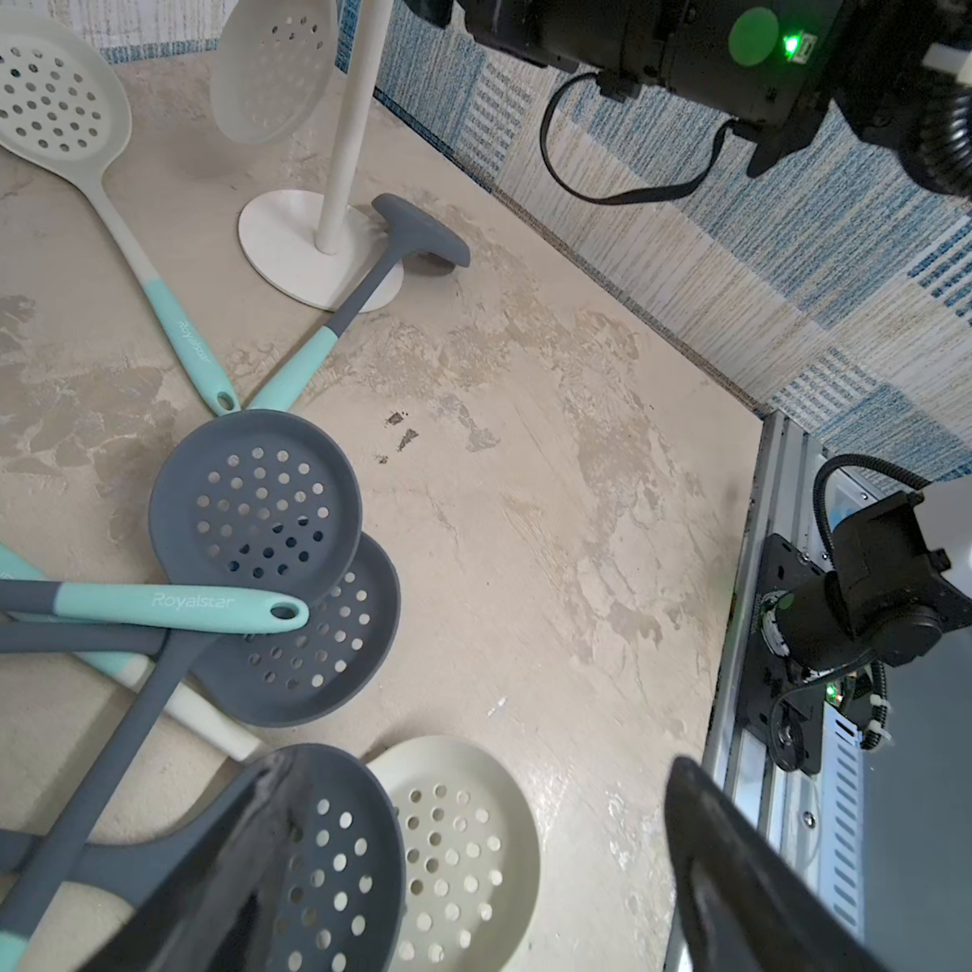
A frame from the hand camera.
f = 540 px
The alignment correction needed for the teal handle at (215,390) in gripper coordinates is 7 in left and 1 in down.
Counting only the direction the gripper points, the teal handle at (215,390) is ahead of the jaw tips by 11 in.
